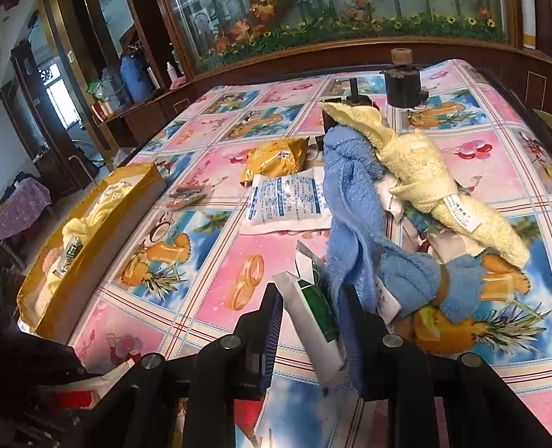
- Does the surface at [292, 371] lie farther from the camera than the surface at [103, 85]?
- No
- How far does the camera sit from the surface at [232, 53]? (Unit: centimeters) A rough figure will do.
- 126 cm
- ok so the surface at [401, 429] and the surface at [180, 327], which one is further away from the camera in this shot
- The surface at [180, 327]
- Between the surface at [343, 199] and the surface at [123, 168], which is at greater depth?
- The surface at [123, 168]
